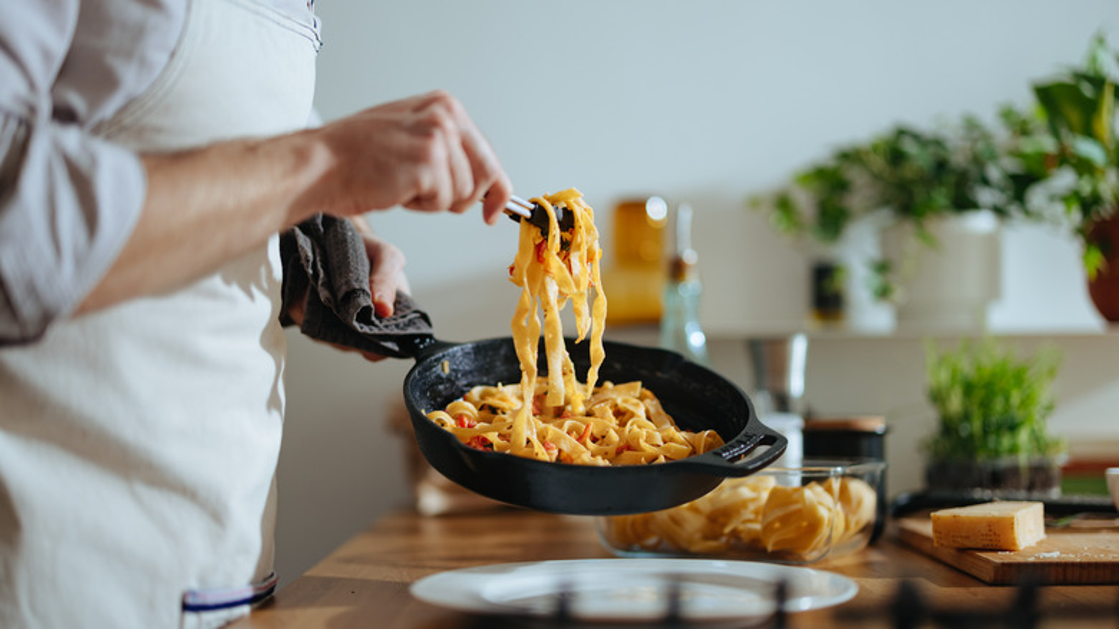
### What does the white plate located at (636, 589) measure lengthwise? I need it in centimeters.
29.8 cm

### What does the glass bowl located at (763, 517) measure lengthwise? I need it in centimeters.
22.5 cm

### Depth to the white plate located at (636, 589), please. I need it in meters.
0.934 m

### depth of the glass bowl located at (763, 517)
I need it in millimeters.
1110 mm

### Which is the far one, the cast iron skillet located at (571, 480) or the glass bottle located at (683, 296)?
the glass bottle

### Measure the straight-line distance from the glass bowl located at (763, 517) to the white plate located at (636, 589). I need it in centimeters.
20.9 cm

